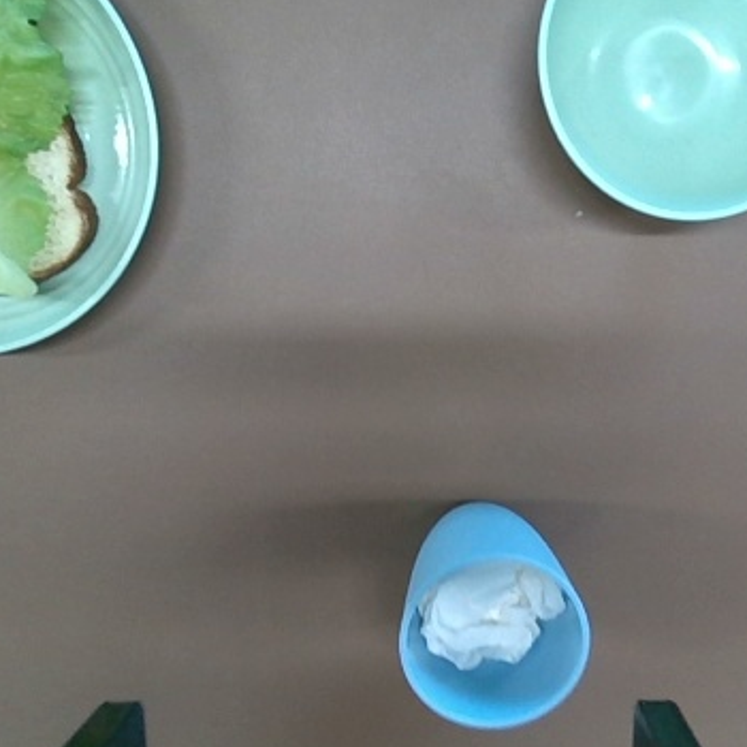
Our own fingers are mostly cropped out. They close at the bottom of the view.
(1) If I want the fingers aimed exactly at the mint-green bowl @ (701,22), how do I shift them without going forward? Give it in meters.
Solution: 0.127 meters right; 0.218 meters up
(2) how far sideways is the cup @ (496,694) from the tool tip
Give it in meters.
Solution: 0.033 meters right
(3) distance camera the cup
Give it in meters.
Solution: about 0.373 meters
(4) Work out how far the mint-green bowl @ (701,22) is from the camera's viewpoint. Give it in meters.
Solution: about 0.374 meters
